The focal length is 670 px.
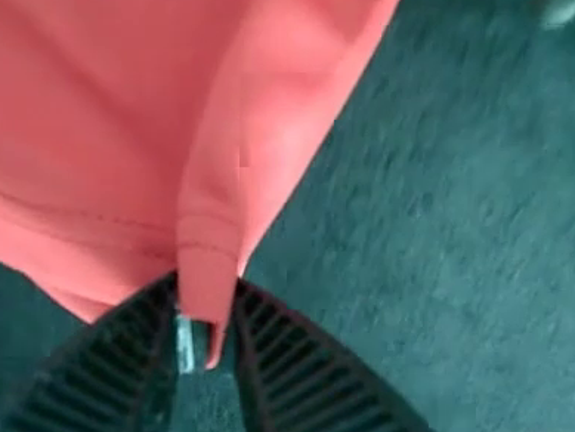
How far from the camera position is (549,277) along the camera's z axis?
21.3cm

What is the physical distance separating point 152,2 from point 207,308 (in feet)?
0.268

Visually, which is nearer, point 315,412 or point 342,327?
point 315,412

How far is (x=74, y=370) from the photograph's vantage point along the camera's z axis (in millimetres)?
99

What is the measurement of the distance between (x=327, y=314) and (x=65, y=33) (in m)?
0.115

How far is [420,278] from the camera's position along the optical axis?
0.694ft

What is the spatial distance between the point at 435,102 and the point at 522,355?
0.290ft

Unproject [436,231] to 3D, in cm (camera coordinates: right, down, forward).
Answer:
(4.4, 0.4, 20.6)

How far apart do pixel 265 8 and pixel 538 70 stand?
0.262 ft

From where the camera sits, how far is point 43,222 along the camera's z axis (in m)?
0.171

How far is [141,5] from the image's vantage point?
0.531ft

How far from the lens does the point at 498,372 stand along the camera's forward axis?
0.738 ft

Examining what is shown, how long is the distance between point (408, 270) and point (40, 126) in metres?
0.116

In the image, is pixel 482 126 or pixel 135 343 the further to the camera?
pixel 482 126

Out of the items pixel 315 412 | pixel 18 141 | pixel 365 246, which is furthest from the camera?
pixel 365 246

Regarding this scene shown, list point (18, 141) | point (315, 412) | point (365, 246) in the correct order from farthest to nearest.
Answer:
1. point (365, 246)
2. point (18, 141)
3. point (315, 412)

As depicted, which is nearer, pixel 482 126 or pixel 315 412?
pixel 315 412

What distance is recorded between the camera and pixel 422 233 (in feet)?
0.675

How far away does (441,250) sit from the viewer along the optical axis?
0.683 ft

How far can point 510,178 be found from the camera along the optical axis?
20.0 centimetres

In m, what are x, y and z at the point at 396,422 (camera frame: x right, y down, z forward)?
(0.014, 0.027, 0.093)

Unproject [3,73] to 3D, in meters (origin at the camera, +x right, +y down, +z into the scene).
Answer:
(-0.072, -0.036, 0.165)
